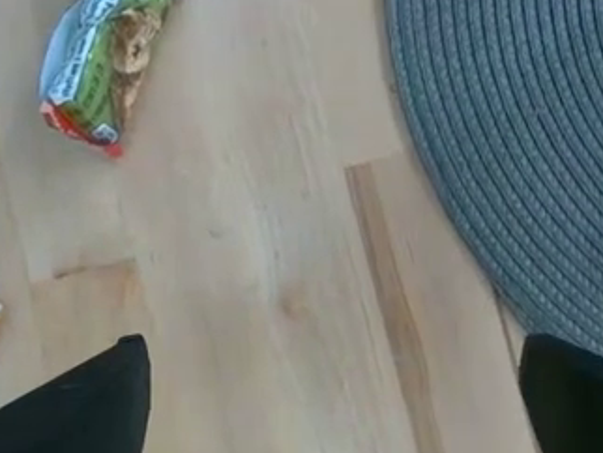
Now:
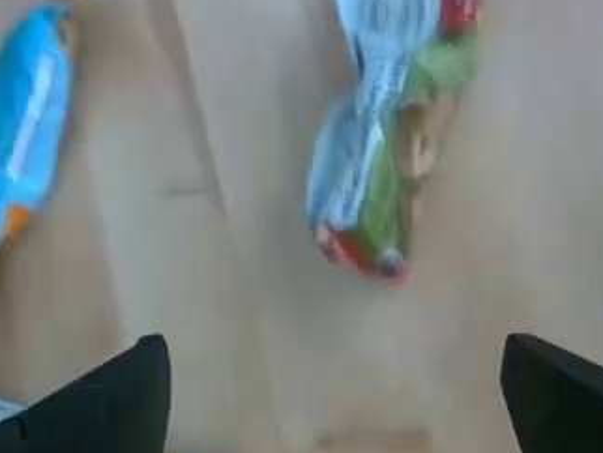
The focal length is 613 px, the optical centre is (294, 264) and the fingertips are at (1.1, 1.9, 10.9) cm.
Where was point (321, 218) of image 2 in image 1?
[46, 96]
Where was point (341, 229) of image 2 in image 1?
[60, 104]
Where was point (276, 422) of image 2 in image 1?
[22, 260]
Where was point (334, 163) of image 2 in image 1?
[62, 57]
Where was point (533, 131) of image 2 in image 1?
[218, 46]
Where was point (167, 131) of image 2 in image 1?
out of view
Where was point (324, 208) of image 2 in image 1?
[50, 90]
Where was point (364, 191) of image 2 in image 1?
[80, 76]
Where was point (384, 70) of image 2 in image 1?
out of view
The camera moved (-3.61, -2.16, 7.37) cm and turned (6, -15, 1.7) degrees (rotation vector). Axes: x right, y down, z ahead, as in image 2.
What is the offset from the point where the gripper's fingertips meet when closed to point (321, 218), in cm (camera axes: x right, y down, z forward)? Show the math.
Match in image 1: (46, 96)
Lens distortion: small
Corrected for the turn = (46, 96) rotated by (-6, 15, -1.7) degrees = (218, 177)
Shift in x = 218 - 321 = -103 px
Pixels from centre = 218 - 294 = -76 px
Depth = (focal length * move right - pixels from centre * move ahead) / shift = (613 * (-3.61) - (-76) * 7.37) / (-103) = (-2212.93 - (-560.12)) / (-103) = -1652.81 / (-103) = 16.0 cm
Right of the camera = (x - centre x) * depth / focal length = (321 - 294) * 16.0 / 613 = 0.7 cm
Down from the camera = (y - centre y) * depth / focal length = (218 - 264) * 16.0 / 613 = -1.2 cm
Offset = (right, down, depth) - fingertips = (0.7, -1.2, 16.0) - (1.1, 1.9, 10.9) = (-0.4, -3.1, 5.1) cm
Would closing now pinch that exact spot? no
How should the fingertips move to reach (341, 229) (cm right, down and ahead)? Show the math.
Match in image 1: (60, 104)
Lens distortion: small
Corrected for the turn = (60, 104) rotated by (-6, 15, -1.7) degrees = (230, 183)
Shift in x = 230 - 341 = -111 px
Pixels from centre = 230 - 294 = -64 px
Depth = (focal length * move right - pixels from centre * move ahead) / shift = (613 * (-3.61) - (-64) * 7.37) / (-111) = (-2212.93 - (-471.68)) / (-111) = -1741.25 / (-111) = 15.7 cm
Right of the camera = (x - centre x) * depth / focal length = (341 - 294) * 15.7 / 613 = 1.2 cm
Down from the camera = (y - centre y) * depth / focal length = (229 - 264) * 15.7 / 613 = -0.9 cm
Offset = (right, down, depth) - fingertips = (1.2, -0.9, 15.7) - (1.1, 1.9, 10.9) = (0.1, -2.8, 4.8) cm
Would closing now pinch that exact spot? no
